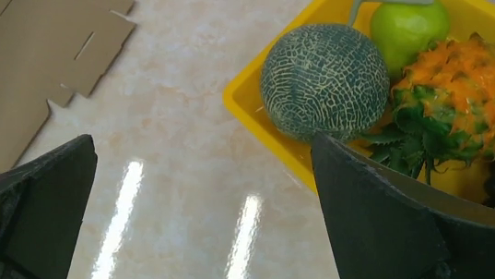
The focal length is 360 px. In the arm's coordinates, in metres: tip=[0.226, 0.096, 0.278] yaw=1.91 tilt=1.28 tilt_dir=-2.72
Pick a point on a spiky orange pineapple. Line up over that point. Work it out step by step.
Spiky orange pineapple: pixel (462, 84)
Where the gripper would land: (275, 203)
Gap right in the image ≈ 0.165 m
Gap up in the image ≈ 0.077 m
Image right, in the arm's axes = (cos(yaw), sin(yaw)) = (cos(1.91), sin(1.91)) = (-0.333, 0.943)
Image up, in the arm's axes = (-sin(yaw), cos(yaw)) = (-0.943, -0.333)
Move = gap right × image right + gap up × image up = 0.165 × (-0.333, 0.943) + 0.077 × (-0.943, -0.333) = (-0.128, 0.130) m
New position = tip + move = (0.226, 0.096) + (-0.128, 0.130) = (0.098, 0.226) m
Distance to move = √((-0.128)² + 0.130²) = 0.182 m
Lined up already (within 0.02 m)? 0.182 ≥ 0.02, so no
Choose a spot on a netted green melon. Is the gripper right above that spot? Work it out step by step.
Netted green melon: pixel (324, 82)
Where the gripper would land: (275, 203)
Gap right in the image ≈ 0.059 m
Gap up in the image ≈ 0.082 m
Image right, in the arm's axes = (cos(yaw), sin(yaw)) = (cos(1.91), sin(1.91)) = (-0.333, 0.943)
Image up, in the arm's axes = (-sin(yaw), cos(yaw)) = (-0.943, -0.333)
Move = gap right × image right + gap up × image up = 0.059 × (-0.333, 0.943) + 0.082 × (-0.943, -0.333) = (-0.097, 0.028) m
New position = tip + move = (0.226, 0.096) + (-0.097, 0.028) = (0.129, 0.124) m
Distance to move = √((-0.097)² + 0.028²) = 0.101 m
Lined up (within 0.02 m)? 0.101 ≥ 0.02, so no
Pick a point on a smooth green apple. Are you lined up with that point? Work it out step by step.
Smooth green apple: pixel (406, 27)
Where the gripper would land: (275, 203)
Gap right in the image ≈ 0.145 m
Gap up in the image ≈ 0.153 m
Image right, in the arm's axes = (cos(yaw), sin(yaw)) = (cos(1.91), sin(1.91)) = (-0.333, 0.943)
Image up, in the arm's axes = (-sin(yaw), cos(yaw)) = (-0.943, -0.333)
Move = gap right × image right + gap up × image up = 0.145 × (-0.333, 0.943) + 0.153 × (-0.943, -0.333) = (-0.193, 0.086) m
New position = tip + move = (0.226, 0.096) + (-0.193, 0.086) = (0.033, 0.182) m
Distance to move = √((-0.193)² + 0.086²) = 0.211 m
Lined up (within 0.02 m)? 0.211 ≥ 0.02, so no
